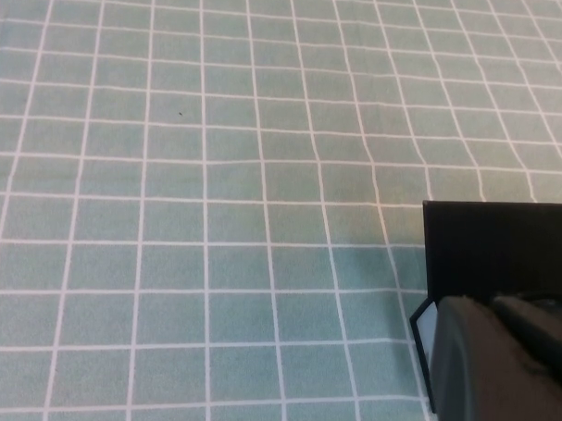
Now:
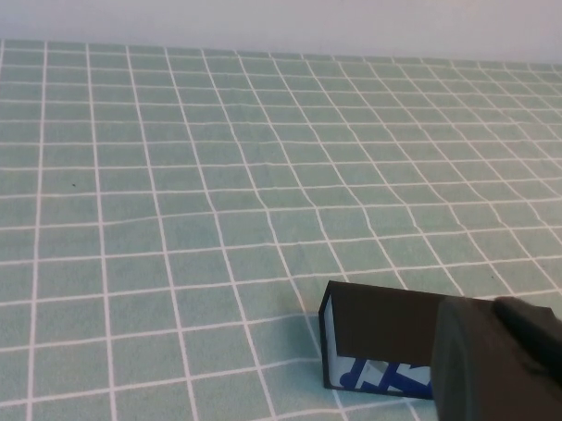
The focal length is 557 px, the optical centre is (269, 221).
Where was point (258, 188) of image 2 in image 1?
[366, 133]
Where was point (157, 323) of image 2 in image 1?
[252, 281]
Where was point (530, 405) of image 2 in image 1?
on the gripper
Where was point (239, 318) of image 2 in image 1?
[331, 286]
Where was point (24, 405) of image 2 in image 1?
[128, 351]
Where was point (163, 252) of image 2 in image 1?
[263, 201]
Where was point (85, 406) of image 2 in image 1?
[182, 359]
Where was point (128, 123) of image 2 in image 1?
[237, 40]
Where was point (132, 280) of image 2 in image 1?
[231, 231]
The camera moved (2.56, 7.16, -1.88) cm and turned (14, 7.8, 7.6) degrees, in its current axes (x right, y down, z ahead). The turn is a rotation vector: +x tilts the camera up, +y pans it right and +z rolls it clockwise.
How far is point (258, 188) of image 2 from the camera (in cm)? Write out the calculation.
Match in image 1: (366, 133)
Lens distortion: small
Corrected for the turn = (366, 133) rotated by (-14, -7.8, -7.6) degrees = (285, 263)
Parallax in y = 263 - 188 = 75 px
Pixels from centre = 263 - 221 = 42 px
Depth = (focal length * move down - pixels from centre * move ahead) / parallax = (557 * 7.16 - 42 * (-1.88)) / 75 = (3988.12 - (-78.96)) / 75 = 4067.08 / 75 = 54.2 cm
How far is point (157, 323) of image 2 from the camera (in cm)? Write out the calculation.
Match in image 1: (252, 281)
Lens distortion: small
Corrected for the turn = (252, 281) rotated by (-14, -7.8, -7.6) degrees = (190, 434)
Parallax in y = 434 - 323 = 111 px
Pixels from centre = 434 - 221 = 213 px
Depth = (focal length * move down - pixels from centre * move ahead) / parallax = (557 * 7.16 - 213 * (-1.88)) / 111 = (3988.12 - (-400.44)) / 111 = 4388.56 / 111 = 39.5 cm
